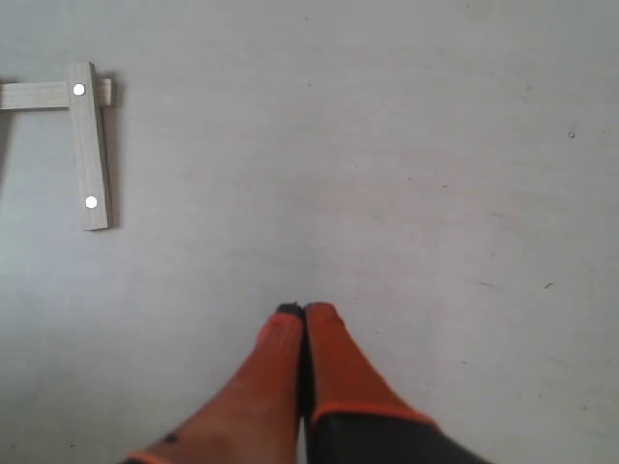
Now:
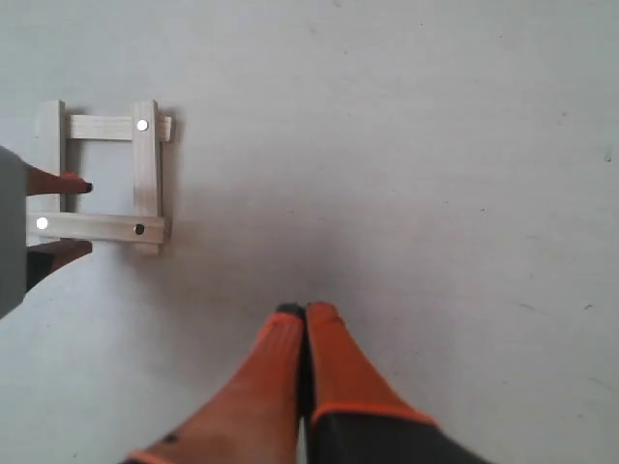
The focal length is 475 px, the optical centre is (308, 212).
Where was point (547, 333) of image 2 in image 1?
[508, 311]
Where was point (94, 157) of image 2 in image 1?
[28, 128]
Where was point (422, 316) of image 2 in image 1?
[381, 295]
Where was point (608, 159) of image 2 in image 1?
[574, 134]
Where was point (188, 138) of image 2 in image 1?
[134, 105]
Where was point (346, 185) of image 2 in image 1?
[305, 158]
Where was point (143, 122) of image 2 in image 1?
[80, 86]
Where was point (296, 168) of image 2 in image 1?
[252, 140]
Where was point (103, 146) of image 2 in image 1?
[37, 116]
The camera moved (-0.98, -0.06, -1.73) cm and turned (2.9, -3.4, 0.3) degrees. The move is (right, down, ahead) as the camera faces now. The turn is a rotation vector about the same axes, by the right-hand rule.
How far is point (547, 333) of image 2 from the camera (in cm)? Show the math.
Same point in image 1: (508, 311)
Lens distortion: small
With the camera's turn undone = (508, 311) rotated by (-2.9, 3.4, -0.3) degrees = (545, 338)
Shift in y = 338 - 333 = 5 px, too small to triangulate
Depth ≈ 28.4 cm
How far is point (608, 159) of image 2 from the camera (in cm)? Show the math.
Same point in image 1: (574, 134)
Lens distortion: small
With the camera's turn undone = (574, 134) rotated by (-2.9, 3.4, -0.3) degrees = (610, 155)
Shift in y = 155 - 159 = -4 px, too small to triangulate
Depth ≈ 29.4 cm
